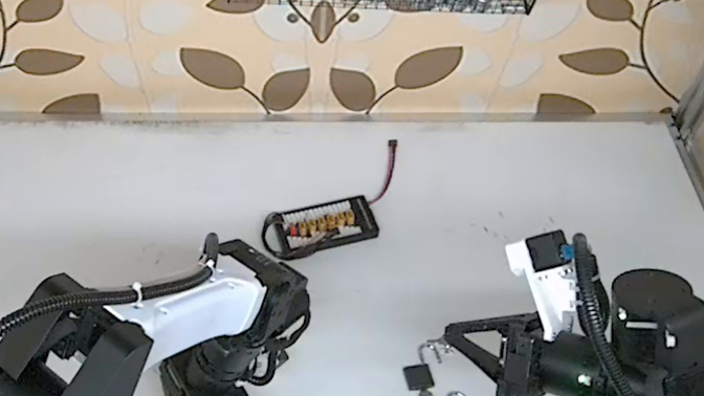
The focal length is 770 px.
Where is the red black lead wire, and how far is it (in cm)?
(393, 145), 118.9 cm
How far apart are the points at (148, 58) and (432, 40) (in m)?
0.432
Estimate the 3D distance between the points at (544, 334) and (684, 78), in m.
0.730
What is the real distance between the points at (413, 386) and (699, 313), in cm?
42.4
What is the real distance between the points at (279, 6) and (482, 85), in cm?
35.2
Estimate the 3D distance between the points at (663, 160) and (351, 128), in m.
0.484
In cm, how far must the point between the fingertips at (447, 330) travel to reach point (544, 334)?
10.4
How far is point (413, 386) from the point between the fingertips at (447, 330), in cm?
21.5
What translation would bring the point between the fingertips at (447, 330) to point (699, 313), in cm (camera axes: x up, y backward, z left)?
4.4, 18.4, -14.2
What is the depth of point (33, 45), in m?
1.163
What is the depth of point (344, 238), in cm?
107.6
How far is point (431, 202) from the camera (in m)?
1.125
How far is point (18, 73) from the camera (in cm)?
121.3
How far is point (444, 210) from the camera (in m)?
1.113
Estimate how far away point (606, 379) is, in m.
0.636
